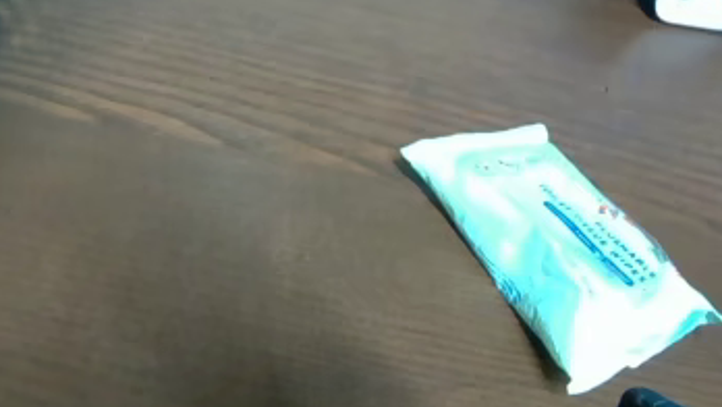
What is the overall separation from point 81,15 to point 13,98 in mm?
75

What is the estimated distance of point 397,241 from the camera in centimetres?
29.6

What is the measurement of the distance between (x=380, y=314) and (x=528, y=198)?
8.0 centimetres

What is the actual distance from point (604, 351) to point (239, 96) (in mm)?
200

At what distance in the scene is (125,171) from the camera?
286 millimetres

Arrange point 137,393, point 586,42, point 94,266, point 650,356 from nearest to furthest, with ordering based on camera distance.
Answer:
point 137,393 → point 94,266 → point 650,356 → point 586,42

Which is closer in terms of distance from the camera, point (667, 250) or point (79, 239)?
point (79, 239)

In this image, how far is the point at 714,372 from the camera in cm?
28.9

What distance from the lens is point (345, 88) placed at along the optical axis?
1.179 ft

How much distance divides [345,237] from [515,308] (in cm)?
7.5

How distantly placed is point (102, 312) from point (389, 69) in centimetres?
21.1

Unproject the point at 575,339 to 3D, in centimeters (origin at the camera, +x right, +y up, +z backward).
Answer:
(7.8, -5.0, -25.9)

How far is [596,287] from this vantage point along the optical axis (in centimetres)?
26.2

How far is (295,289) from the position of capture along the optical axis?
26.7cm

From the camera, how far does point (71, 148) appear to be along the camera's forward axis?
0.288m

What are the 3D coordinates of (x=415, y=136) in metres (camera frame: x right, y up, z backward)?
(0.027, 0.034, -0.346)

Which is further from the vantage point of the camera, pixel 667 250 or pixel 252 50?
pixel 252 50

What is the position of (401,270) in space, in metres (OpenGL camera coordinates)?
(0.016, -0.028, -0.286)

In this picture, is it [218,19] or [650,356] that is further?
[218,19]

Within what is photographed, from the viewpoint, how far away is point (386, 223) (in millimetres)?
302

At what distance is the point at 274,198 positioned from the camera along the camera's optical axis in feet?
0.972

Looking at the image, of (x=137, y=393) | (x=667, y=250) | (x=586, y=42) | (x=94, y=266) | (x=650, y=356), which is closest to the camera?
(x=137, y=393)

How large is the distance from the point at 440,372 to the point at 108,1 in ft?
0.884
